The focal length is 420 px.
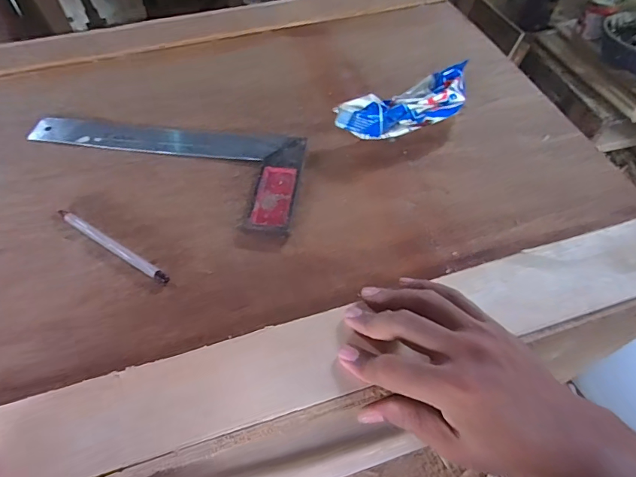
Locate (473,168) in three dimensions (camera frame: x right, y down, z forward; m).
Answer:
(0.159, -0.072, 0.431)

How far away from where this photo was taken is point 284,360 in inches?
12.36

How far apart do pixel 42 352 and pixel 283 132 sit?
0.299m

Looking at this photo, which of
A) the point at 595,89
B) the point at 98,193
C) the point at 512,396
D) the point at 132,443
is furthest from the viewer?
the point at 595,89

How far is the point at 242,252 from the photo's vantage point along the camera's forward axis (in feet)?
1.216

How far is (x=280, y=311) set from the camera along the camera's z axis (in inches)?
13.38

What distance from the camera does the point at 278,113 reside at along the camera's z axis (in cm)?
47.7

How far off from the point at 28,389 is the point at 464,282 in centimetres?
34.1

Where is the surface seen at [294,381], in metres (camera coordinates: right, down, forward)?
(-0.017, 0.105, 0.306)

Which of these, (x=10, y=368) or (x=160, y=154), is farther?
(x=160, y=154)

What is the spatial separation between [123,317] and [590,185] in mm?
456

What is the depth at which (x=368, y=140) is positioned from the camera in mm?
450

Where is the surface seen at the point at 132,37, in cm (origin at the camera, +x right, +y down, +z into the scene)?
(-24.9, -26.9, 56.3)

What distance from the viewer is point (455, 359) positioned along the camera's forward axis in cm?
26.2

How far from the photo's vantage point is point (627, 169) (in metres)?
2.368

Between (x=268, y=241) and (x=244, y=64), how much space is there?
27.9cm

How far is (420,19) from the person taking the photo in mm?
604

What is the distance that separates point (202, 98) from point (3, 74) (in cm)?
25.4

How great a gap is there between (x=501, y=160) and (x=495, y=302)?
0.168 meters

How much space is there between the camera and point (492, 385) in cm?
25.2

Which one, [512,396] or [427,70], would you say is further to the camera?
[427,70]

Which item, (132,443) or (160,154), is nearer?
(132,443)

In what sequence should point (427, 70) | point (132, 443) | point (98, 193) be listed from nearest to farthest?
point (132, 443) < point (98, 193) < point (427, 70)
